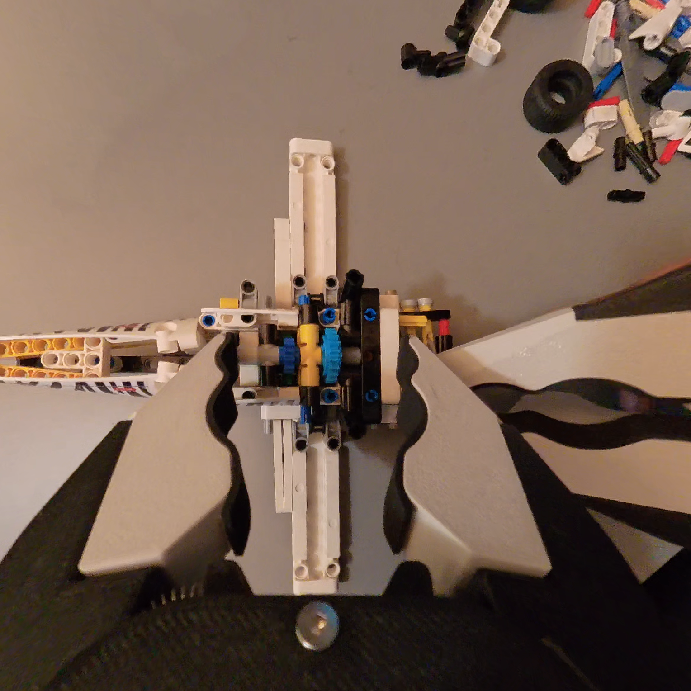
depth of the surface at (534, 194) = 0.212 metres
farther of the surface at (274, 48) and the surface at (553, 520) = the surface at (274, 48)
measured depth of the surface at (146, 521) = 0.062 metres
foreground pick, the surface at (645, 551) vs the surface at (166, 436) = the surface at (166, 436)
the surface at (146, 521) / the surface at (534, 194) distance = 0.231 metres
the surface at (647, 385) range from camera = 0.112 metres
